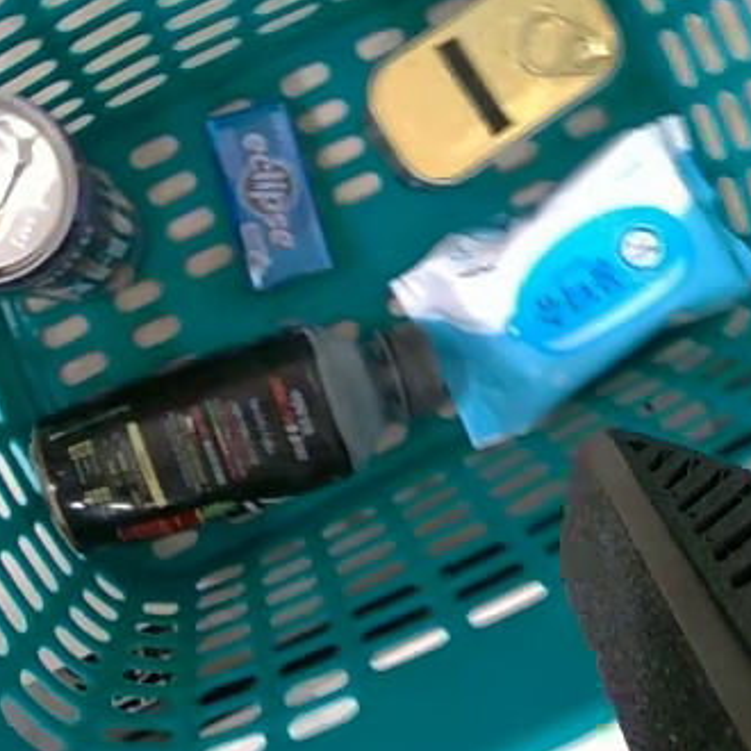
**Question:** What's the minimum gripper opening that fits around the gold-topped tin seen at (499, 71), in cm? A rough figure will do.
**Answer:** About 6 centimeters.

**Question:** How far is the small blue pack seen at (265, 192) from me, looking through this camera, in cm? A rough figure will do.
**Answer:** About 37 centimeters.

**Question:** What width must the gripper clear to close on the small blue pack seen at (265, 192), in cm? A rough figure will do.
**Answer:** About 4 centimeters.

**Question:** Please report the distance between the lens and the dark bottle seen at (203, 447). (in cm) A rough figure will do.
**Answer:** About 34 centimeters.

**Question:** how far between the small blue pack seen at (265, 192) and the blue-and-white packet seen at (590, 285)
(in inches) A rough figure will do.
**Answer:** About 5 inches.

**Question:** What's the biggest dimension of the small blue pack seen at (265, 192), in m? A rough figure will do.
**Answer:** About 0.07 meters.

